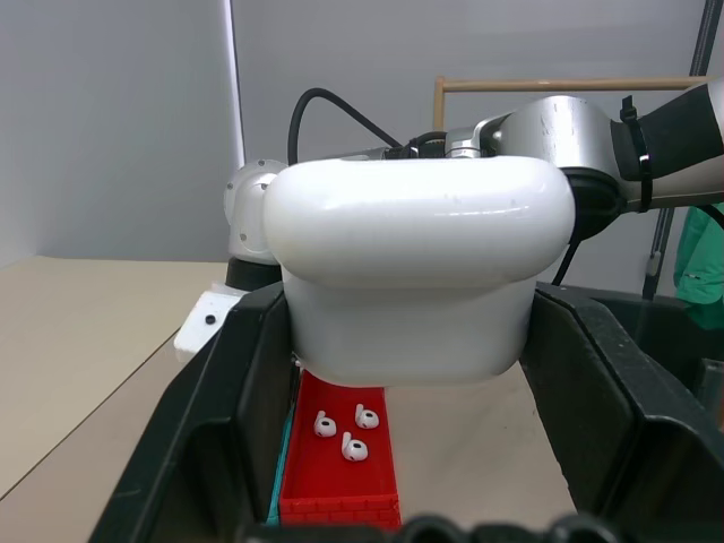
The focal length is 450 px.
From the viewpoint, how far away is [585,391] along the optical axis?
0.068m

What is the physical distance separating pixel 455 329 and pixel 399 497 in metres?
0.226

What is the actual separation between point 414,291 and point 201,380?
0.130 ft

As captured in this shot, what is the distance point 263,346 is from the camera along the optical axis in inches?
2.90

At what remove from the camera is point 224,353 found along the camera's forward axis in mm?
70

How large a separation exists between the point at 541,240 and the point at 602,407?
1.05 inches

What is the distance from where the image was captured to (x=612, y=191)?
25.4 cm

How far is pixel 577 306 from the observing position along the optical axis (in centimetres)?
8.0

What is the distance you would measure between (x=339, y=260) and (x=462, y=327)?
29mm

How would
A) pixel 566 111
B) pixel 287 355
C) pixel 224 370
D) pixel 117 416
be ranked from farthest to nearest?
pixel 117 416 > pixel 566 111 > pixel 287 355 > pixel 224 370

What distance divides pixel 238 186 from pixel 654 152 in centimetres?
25.8

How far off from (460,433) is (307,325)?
0.270m

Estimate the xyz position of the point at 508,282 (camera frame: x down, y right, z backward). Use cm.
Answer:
(0.1, 2.6, -7.8)

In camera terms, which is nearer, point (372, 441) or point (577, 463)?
point (577, 463)

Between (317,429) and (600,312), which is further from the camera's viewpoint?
(317,429)

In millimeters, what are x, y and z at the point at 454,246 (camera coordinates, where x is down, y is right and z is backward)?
(-4, 15, -71)

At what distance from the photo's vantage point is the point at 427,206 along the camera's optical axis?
0.072 metres

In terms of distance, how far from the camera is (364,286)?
7.8 cm

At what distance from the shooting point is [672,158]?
0.821 feet

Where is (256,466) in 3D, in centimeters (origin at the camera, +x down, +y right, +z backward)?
(2.9, -1.6, -6.7)

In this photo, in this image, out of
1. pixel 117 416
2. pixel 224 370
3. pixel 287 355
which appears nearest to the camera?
pixel 224 370

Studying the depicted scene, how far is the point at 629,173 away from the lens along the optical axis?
0.258m

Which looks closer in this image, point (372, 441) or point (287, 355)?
point (287, 355)
